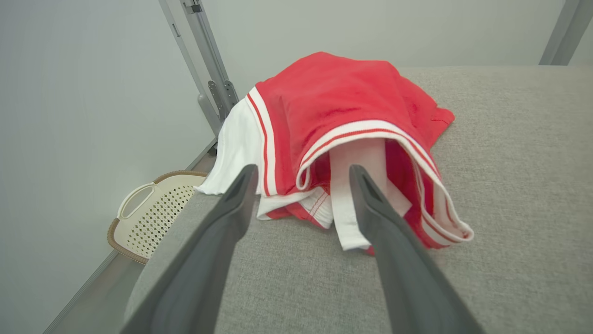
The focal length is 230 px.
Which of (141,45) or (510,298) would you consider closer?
(510,298)

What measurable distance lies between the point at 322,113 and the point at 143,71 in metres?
0.645

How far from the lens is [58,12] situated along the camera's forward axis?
398mm

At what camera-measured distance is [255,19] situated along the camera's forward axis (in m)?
0.701

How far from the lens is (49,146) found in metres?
0.411

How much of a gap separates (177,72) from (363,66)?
0.690 metres

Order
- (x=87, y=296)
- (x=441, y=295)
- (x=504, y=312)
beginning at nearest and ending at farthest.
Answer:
(x=441, y=295)
(x=504, y=312)
(x=87, y=296)

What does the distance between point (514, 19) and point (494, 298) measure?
710 millimetres

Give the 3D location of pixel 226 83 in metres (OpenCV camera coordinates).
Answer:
(-0.283, -0.303, 0.897)

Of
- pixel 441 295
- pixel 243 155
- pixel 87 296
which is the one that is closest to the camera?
pixel 441 295

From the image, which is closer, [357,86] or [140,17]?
[357,86]

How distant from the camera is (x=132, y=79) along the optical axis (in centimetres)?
55.9

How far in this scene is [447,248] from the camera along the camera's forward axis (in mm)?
159

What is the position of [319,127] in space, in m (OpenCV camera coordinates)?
(0.014, -0.020, 0.143)

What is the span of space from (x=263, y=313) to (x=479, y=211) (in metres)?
0.181

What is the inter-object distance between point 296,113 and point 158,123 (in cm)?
63.1

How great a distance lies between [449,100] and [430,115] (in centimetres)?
11.1

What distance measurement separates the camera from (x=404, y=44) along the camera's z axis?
0.632 metres

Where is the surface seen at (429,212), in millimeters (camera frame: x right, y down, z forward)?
(82, 34, 139)

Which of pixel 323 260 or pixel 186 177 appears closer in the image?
pixel 323 260

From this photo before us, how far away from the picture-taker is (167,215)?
2.133 feet

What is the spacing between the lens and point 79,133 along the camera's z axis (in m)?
0.459

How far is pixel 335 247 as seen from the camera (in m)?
0.177
